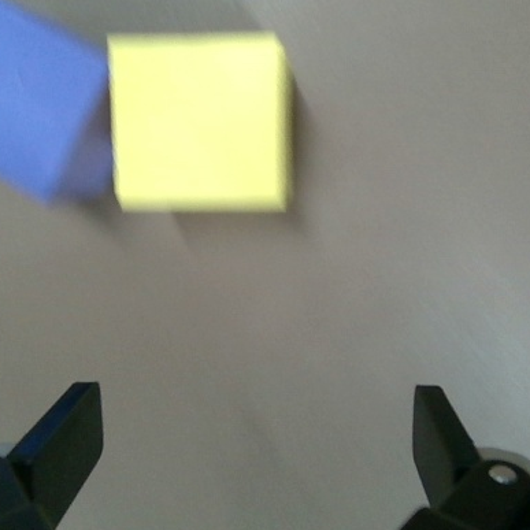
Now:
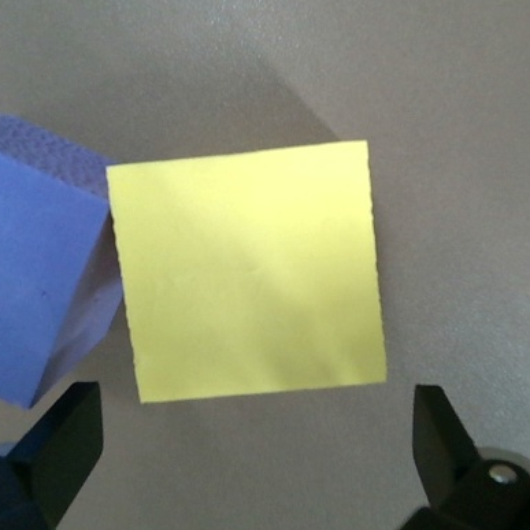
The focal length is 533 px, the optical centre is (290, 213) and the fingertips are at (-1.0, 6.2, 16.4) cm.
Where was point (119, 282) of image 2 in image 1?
[112, 129]
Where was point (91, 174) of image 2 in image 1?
[99, 51]
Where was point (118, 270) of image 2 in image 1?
[111, 120]
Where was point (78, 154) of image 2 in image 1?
[92, 43]
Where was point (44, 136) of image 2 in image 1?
[69, 32]
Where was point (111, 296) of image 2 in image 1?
[107, 153]
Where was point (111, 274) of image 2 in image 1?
[107, 131]
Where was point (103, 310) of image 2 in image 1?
[101, 161]
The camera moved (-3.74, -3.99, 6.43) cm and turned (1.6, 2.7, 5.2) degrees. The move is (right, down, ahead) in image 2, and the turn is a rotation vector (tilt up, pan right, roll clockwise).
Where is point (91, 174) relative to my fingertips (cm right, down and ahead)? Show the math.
Same point in image 1: (99, 51)
Lens distortion: small
Corrected for the turn = (99, 51) rotated by (-1.6, -2.7, -5.2) degrees = (58, 83)
Shift in y = 83 - 174 = -91 px
Pixels from centre = 83 - 213 = -130 px
Depth = (focal length * move down - pixels from centre * move ahead) / shift = (533 * (-3.99) - (-130) * 6.43) / (-91) = (-2126.67 - (-835.9)) / (-91) = -1290.77 / (-91) = 14.2 cm
Right of the camera = (x - centre x) * depth / focal length = (91 - 290) * 14.2 / 533 = -5.3 cm
Down from the camera = (y - centre y) * depth / focal length = (174 - 213) * 14.2 / 533 = -1.0 cm
From the fingertips = (right, down, depth) - fingertips = (-5.3, -1.0, 14.2) - (-1.0, 6.2, 16.4) = (-4.3, -7.2, -2.2) cm
Between the fingers? no
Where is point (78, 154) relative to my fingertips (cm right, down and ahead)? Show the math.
Same point in image 1: (92, 43)
Lens distortion: small
Corrected for the turn = (92, 43) rotated by (-1.6, -2.7, -5.2) degrees = (50, 76)
Shift in y = 76 - 154 = -78 px
Pixels from centre = 76 - 213 = -137 px
Depth = (focal length * move down - pixels from centre * move ahead) / shift = (533 * (-3.99) - (-137) * 6.43) / (-78) = (-2126.67 - (-880.91)) / (-78) = -1245.76 / (-78) = 16.0 cm
Right of the camera = (x - centre x) * depth / focal length = (78 - 290) * 16.0 / 533 = -6.4 cm
Down from the camera = (y - centre y) * depth / focal length = (154 - 213) * 16.0 / 533 = -1.8 cm
From the fingertips = (right, down, depth) - fingertips = (-6.4, -1.8, 16.0) - (-1.0, 6.2, 16.4) = (-5.4, -8.0, -0.4) cm
Between the fingers? no
